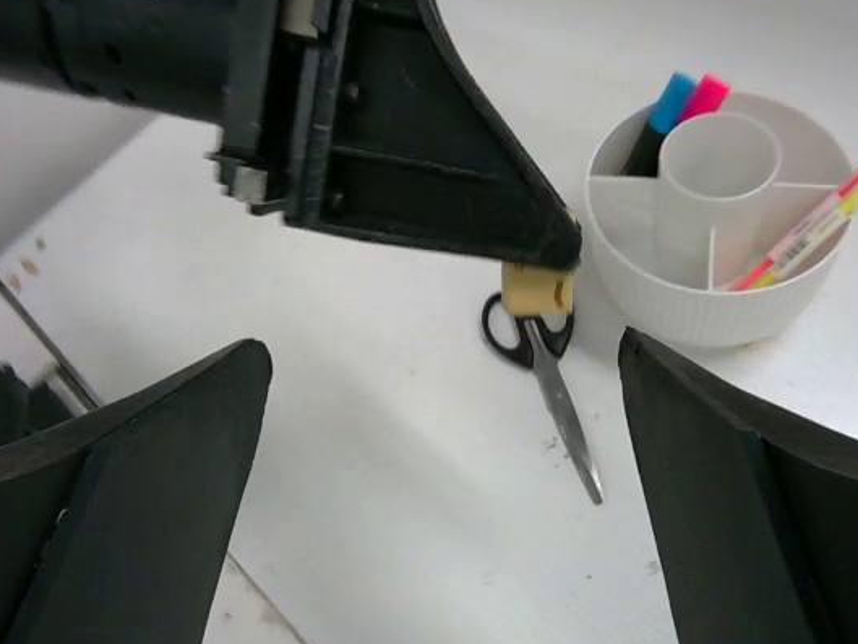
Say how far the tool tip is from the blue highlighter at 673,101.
My estimate: 30.1 centimeters.
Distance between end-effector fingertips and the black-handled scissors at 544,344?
Close to 29.7 centimeters.
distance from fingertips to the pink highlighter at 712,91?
Close to 30.8 centimeters.
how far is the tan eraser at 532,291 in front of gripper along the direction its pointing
I'd say 4.3 centimeters.
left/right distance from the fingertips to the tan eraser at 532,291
It comes to 2.7 centimeters right.
